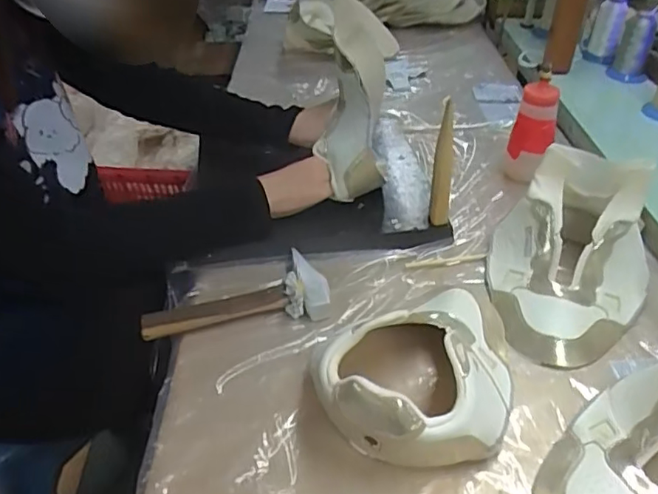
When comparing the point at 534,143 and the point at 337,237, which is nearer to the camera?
the point at 337,237

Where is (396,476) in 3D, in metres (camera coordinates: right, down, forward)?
(0.053, 0.181, 0.459)

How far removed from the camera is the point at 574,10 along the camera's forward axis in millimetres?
1000

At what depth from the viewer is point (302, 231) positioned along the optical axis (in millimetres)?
670

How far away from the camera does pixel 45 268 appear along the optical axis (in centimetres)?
62.3

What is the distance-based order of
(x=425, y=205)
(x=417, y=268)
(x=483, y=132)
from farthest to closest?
(x=483, y=132) > (x=425, y=205) > (x=417, y=268)

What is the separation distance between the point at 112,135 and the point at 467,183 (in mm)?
752

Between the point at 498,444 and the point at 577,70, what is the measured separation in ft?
2.699

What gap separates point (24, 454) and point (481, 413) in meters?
0.627

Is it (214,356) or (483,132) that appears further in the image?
(483,132)

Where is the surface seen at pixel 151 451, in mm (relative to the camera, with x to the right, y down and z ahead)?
(-143, 166, 485)

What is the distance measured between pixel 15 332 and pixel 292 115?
0.408 meters

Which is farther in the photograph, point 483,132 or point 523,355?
point 483,132

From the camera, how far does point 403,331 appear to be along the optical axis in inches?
21.36

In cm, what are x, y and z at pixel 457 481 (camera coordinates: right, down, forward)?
(10.0, 18.2, 44.8)

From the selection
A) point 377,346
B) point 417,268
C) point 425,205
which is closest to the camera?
point 377,346

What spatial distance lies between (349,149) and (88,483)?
39.49 inches

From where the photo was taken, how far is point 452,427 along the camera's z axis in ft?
1.395

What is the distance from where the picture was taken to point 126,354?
27.32 inches

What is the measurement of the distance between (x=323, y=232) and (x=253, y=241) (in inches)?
3.14

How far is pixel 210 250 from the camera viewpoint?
648 millimetres

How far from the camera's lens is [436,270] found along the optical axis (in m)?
0.653

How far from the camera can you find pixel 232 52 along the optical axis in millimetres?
1734
